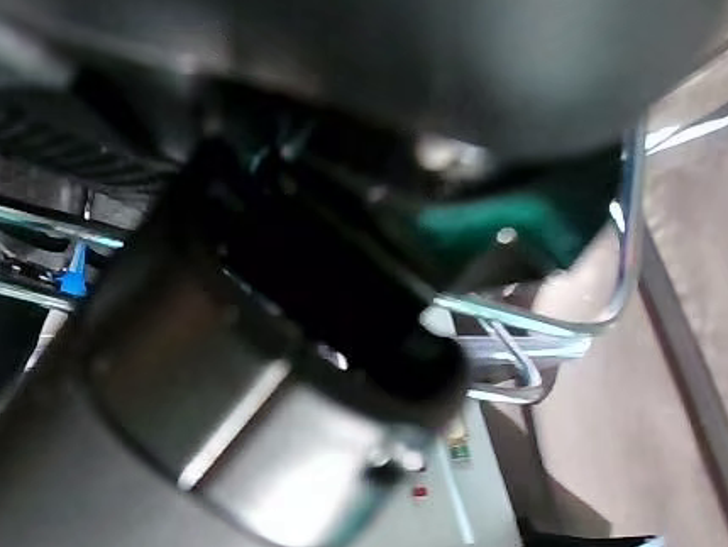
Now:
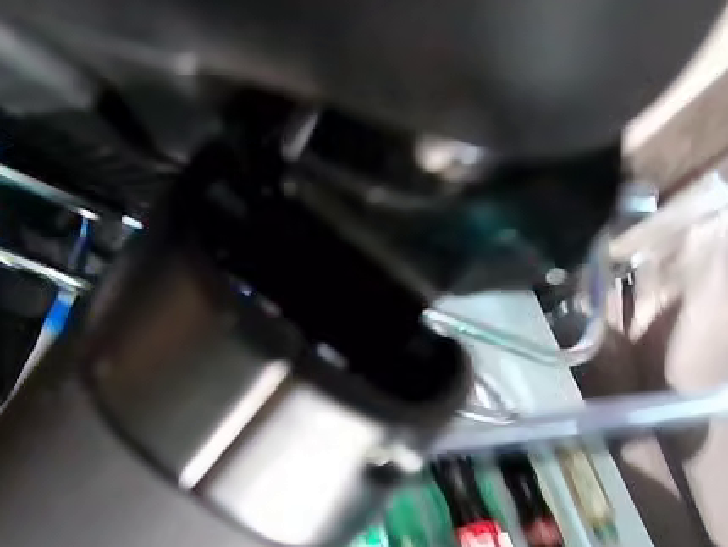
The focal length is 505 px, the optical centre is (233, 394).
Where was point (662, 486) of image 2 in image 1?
[513, 424]
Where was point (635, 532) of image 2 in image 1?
[486, 457]
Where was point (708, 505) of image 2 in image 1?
[547, 440]
